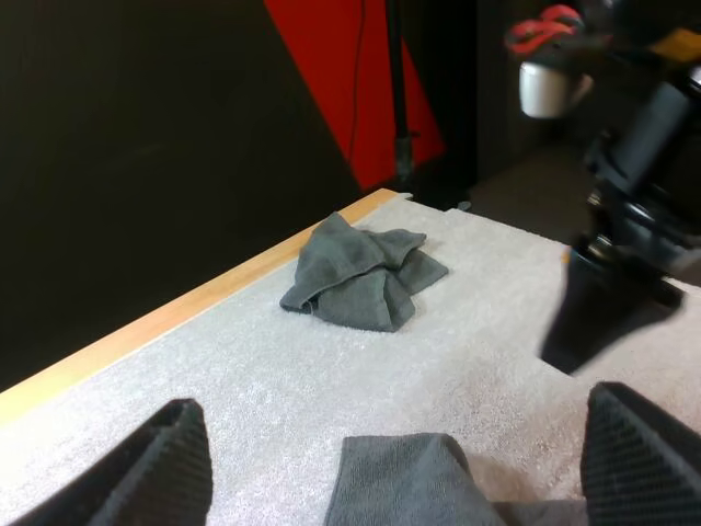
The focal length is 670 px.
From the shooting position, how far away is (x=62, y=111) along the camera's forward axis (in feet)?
3.590

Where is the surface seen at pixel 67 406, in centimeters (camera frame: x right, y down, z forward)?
(-28.6, 12.5, 64.3)

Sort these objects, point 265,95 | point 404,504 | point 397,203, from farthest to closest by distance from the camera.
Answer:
1. point 265,95
2. point 397,203
3. point 404,504

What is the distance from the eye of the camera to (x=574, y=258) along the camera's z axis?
0.314m

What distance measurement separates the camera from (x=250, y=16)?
129.9cm

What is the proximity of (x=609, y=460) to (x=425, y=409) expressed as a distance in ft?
1.655

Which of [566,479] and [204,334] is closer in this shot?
[566,479]

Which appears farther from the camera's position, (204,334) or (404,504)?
(204,334)

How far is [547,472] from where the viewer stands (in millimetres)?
516

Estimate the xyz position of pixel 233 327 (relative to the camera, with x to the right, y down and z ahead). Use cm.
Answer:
(-14.4, 5.7, 72.5)

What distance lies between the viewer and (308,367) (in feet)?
2.142

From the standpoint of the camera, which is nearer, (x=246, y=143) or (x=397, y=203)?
(x=397, y=203)

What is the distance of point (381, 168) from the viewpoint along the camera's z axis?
67.79 inches

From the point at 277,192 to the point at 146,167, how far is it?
0.329m

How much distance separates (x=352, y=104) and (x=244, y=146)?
31.8 centimetres

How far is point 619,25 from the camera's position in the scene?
24.3 centimetres

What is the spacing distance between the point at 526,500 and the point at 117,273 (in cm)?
97.8

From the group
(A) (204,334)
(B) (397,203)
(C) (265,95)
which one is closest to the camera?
(A) (204,334)

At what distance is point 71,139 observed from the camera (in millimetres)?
1120

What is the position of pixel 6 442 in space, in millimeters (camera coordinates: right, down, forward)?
(-327, 152, 608)

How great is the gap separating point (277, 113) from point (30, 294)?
604 millimetres

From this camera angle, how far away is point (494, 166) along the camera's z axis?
1798 mm

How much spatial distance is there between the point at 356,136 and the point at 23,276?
810mm
